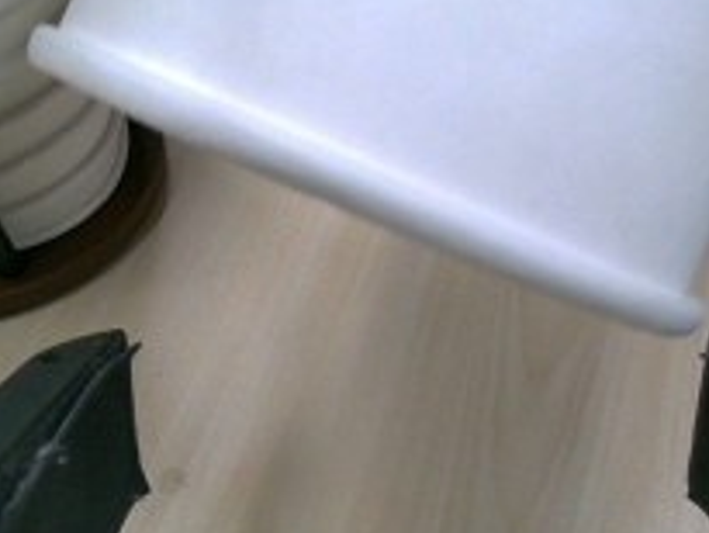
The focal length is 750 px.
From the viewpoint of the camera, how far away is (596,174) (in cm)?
6.8

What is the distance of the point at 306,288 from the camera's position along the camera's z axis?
21.0 cm

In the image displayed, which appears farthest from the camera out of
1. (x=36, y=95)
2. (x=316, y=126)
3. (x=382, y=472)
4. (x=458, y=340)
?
(x=458, y=340)

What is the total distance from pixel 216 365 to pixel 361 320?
42 millimetres

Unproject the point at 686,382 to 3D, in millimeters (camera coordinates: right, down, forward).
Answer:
(95, 33, 214)

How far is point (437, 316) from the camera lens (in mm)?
212

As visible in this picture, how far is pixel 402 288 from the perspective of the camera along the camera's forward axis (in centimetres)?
21.6

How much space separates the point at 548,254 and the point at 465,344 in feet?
0.475

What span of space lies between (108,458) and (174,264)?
0.430 feet

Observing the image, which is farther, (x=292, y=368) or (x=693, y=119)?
(x=292, y=368)

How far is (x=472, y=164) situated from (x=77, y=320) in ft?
0.502

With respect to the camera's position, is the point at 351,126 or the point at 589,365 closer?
the point at 351,126

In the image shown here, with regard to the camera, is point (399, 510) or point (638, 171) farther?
point (399, 510)

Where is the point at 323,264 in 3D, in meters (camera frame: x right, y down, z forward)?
(-0.009, 0.000, 0.216)

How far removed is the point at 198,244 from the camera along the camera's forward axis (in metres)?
0.213

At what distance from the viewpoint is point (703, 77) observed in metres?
0.071

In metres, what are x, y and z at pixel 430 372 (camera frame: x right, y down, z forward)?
(0.020, 0.029, 0.202)

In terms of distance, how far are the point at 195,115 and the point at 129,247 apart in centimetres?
15.2

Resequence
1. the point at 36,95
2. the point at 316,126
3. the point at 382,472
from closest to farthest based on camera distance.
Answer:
the point at 316,126, the point at 36,95, the point at 382,472

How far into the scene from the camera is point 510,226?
0.218 feet

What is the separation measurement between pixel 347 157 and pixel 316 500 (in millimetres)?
130

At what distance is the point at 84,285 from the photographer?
0.653ft

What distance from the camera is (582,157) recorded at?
6.8 cm
